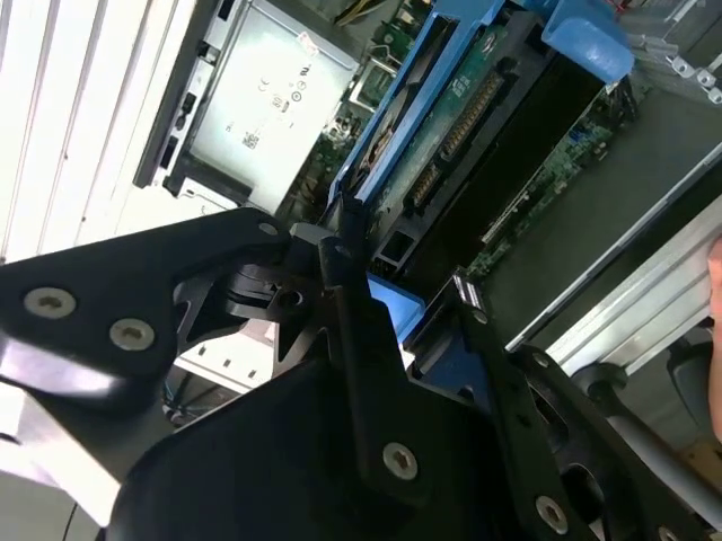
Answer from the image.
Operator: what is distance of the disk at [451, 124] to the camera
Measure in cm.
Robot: 11.4 cm
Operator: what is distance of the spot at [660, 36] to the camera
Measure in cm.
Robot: 29.1 cm
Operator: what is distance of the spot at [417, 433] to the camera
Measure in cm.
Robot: 7.1 cm
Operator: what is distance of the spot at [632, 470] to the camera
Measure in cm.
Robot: 8.9 cm
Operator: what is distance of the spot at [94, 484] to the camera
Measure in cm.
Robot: 6.0 cm
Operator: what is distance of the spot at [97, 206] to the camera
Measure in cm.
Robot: 53.2 cm
